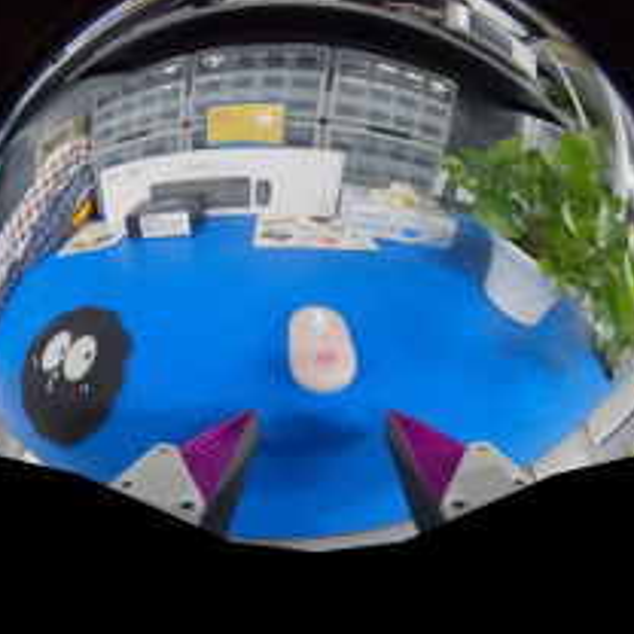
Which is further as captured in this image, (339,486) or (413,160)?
(413,160)

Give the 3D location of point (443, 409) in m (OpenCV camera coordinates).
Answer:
(0.121, 0.090, 0.225)

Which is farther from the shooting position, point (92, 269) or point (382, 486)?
point (92, 269)

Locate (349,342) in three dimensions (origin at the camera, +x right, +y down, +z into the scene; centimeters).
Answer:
(2.9, 2.4, 24.5)

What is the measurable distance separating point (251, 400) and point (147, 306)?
0.189 meters

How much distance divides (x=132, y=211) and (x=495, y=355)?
2.079 feet

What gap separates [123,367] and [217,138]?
1.360 feet

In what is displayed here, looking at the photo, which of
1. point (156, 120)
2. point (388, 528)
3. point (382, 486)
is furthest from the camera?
point (156, 120)

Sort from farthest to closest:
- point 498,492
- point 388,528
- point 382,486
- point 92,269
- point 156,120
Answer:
point 156,120 → point 92,269 → point 382,486 → point 388,528 → point 498,492

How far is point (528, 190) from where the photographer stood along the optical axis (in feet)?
0.833

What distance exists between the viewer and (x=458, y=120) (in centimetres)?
53.2

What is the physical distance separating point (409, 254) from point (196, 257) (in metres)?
0.361

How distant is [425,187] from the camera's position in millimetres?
550

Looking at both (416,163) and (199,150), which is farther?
(416,163)

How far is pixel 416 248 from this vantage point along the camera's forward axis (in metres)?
0.473

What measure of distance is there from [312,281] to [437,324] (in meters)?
0.173

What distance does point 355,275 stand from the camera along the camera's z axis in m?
0.376

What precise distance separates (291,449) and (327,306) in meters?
0.178

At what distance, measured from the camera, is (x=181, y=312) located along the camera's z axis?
28.5 centimetres

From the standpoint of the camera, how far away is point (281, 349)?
26.4 cm

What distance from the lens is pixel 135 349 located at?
0.774 ft

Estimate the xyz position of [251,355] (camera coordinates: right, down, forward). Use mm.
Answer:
(-64, 37, 254)

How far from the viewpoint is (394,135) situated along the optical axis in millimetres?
461
